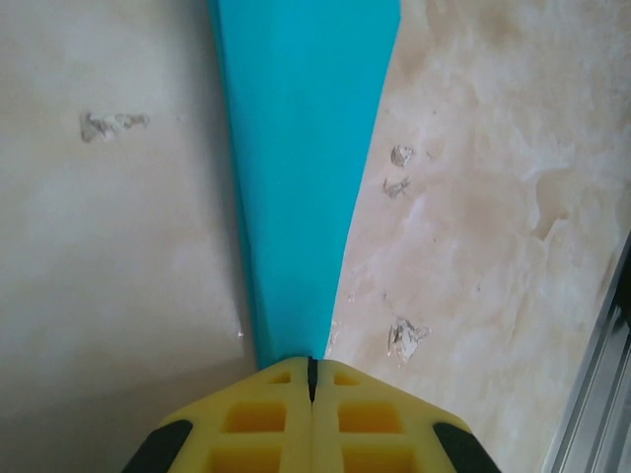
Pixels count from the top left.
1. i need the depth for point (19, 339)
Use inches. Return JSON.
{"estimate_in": 2.6}
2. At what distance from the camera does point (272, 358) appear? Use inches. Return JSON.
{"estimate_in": 3.5}
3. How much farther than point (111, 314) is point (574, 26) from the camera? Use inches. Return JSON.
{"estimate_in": 4.9}
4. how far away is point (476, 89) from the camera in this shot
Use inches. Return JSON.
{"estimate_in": 5.7}
